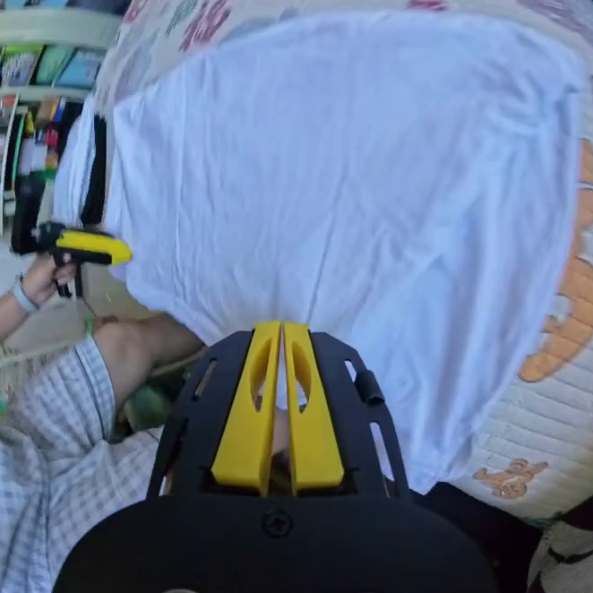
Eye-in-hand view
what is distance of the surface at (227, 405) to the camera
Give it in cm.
7.2
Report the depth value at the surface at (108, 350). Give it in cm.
45.9
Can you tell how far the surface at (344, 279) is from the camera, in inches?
8.7
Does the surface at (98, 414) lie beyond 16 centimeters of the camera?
yes
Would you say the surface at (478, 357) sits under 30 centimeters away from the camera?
yes
